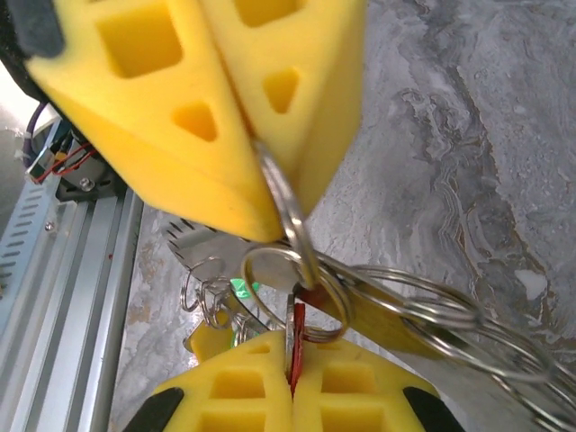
**Question:** Is the red key located at 298,335 in front of the point at 420,130, as seen from the camera? True or false?
**Answer:** true

**Question:** Is the point at 360,360 in front of the point at 132,360, as seen from the camera? True or false?
**Answer:** true

**Question:** Is the point at 537,274 in front of the point at 391,102, as seen from the camera? True or false?
**Answer:** true

**Question:** Is the point at 196,310 in front of the point at 443,148, as seen from the camera? True or false?
**Answer:** true

**Question:** Give an estimate of the distance between the point at 420,130 and the red key located at 298,335. Use centimetres.
**Answer:** approximately 30.1 centimetres

**Question:** How far is the point at 360,360 away from the point at 132,360? Use centimetres.
**Answer:** approximately 22.5 centimetres

**Question:** How far apart, point to point, are the point at 537,274 and the point at 443,148? Use centimetres.
**Answer:** approximately 13.0 centimetres

